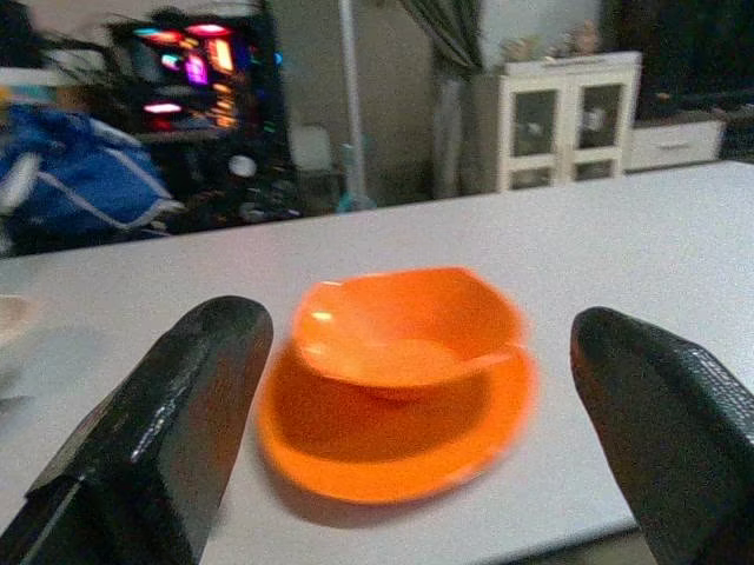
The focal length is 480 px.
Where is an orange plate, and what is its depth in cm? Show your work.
Location: (365, 458)
Edge pixels: (257, 424), (521, 426)
Size in pixels = √((521 − 257)² + (426 − 424)²) = 264 px
Physical size ≈ 17.6 cm
Depth = focal length × physical size ÷ size in pixels = 480 × 17.6 ÷ 264 = 32.0 cm
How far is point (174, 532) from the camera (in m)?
0.064
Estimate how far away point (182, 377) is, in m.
0.067
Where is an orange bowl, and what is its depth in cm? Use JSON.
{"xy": [404, 332], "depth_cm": 42.9}
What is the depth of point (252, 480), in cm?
30.1
